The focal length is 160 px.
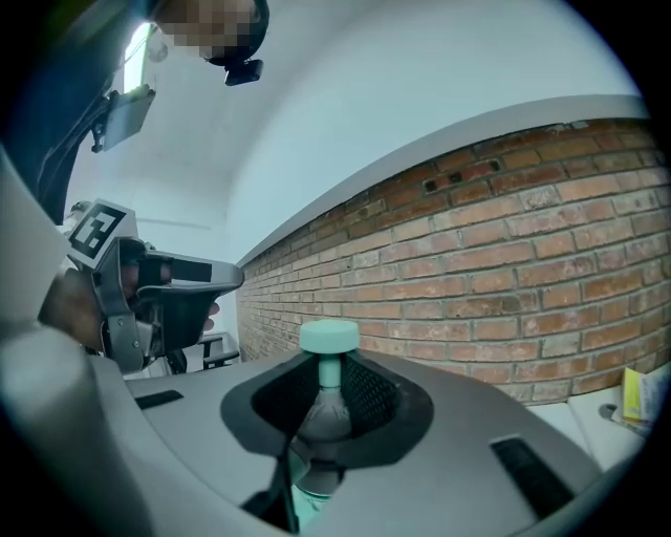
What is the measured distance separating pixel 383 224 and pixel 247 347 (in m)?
1.824

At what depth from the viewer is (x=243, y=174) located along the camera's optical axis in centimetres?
150.4

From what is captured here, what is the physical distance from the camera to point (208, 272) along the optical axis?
131 mm

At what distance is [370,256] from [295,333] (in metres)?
0.605

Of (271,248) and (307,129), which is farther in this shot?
(271,248)

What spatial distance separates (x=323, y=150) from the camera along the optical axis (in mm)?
505

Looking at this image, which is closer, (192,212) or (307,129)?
(307,129)

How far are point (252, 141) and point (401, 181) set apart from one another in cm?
208.9

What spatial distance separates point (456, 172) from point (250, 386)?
0.564 m

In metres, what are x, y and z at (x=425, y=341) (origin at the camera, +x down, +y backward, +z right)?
(0.190, -0.380, 0.258)

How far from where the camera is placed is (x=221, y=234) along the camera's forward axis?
6.609ft

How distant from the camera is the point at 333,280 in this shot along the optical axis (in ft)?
2.117

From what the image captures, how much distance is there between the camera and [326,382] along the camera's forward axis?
0.100 metres

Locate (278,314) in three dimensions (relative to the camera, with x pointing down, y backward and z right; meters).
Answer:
(0.274, -0.994, -0.353)

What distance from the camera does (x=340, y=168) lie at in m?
0.444

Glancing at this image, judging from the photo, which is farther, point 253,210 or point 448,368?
point 253,210

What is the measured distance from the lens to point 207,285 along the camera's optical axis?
129 millimetres

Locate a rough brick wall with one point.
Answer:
[504,274]
